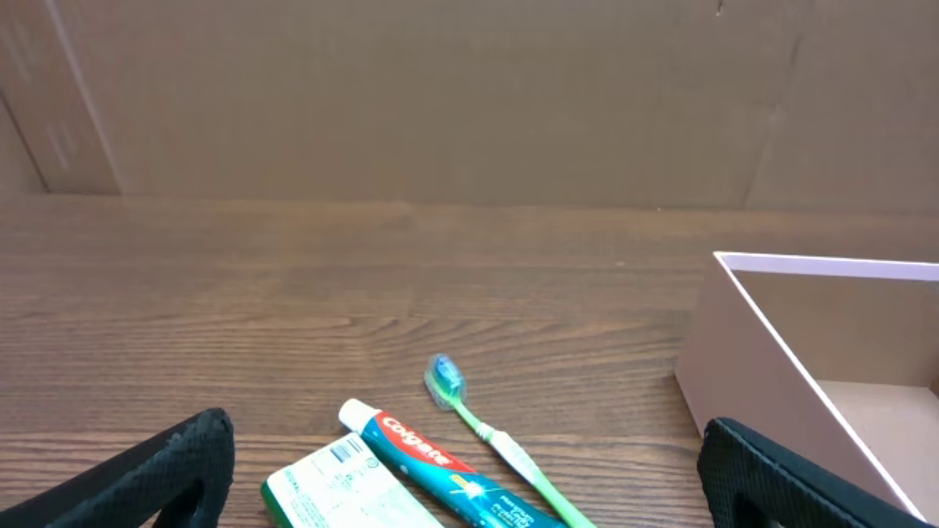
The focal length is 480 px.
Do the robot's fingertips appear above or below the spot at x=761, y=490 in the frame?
Above

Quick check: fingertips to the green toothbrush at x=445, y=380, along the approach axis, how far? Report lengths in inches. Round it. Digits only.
7

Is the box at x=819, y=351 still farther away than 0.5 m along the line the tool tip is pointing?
Nope

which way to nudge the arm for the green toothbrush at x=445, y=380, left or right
left

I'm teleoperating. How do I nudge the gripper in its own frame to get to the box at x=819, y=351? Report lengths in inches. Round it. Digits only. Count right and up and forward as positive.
10, -5, 8

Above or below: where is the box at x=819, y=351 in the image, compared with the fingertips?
Above

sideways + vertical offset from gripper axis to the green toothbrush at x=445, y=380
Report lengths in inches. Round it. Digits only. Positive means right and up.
-1, -5

